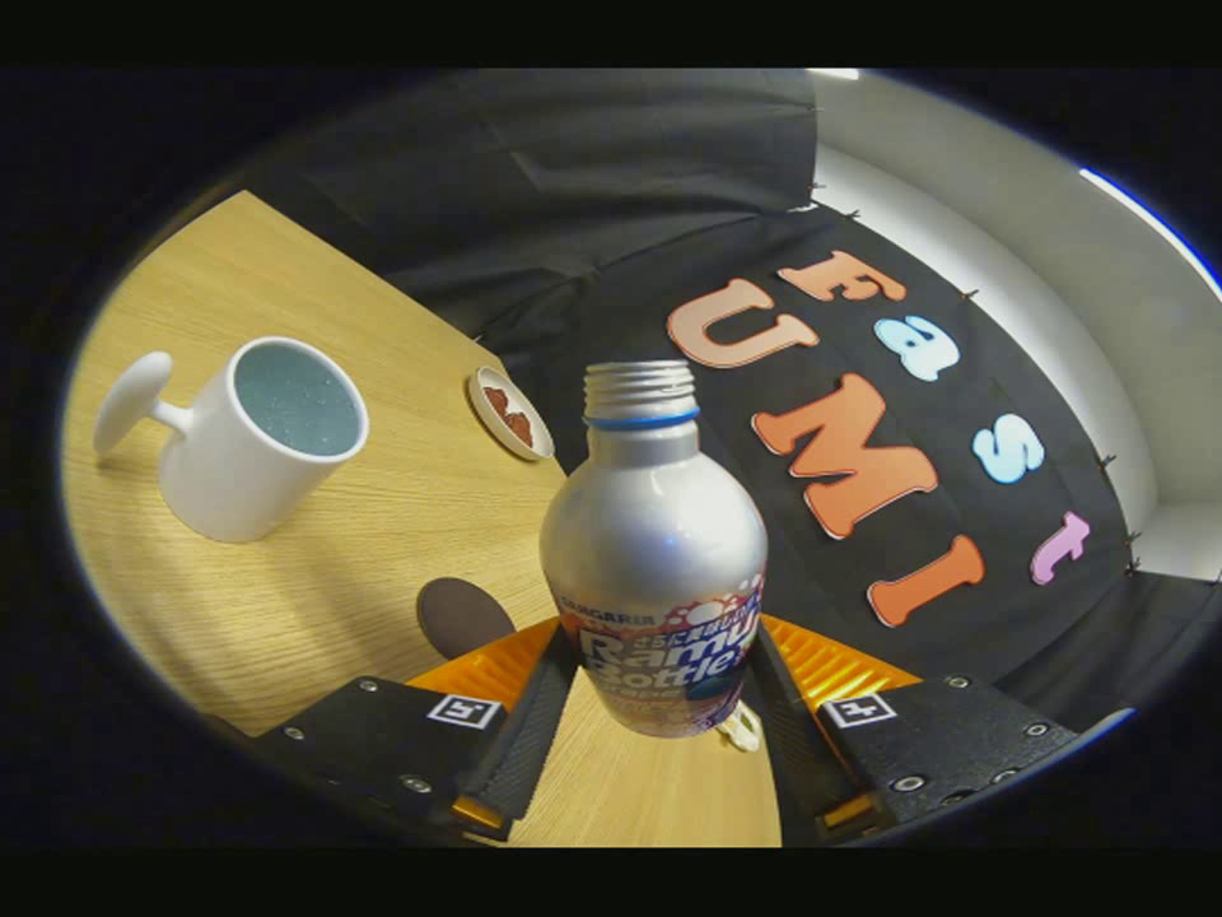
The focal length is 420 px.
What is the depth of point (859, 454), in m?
0.928
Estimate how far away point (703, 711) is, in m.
0.123
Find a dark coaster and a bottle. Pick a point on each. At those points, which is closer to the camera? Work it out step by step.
Dark coaster: pixel (463, 619), depth ≈ 24.3 cm
Bottle: pixel (656, 530), depth ≈ 9.6 cm
Depths: 9.6 < 24.3
Closer: bottle
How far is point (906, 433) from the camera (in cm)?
90.7
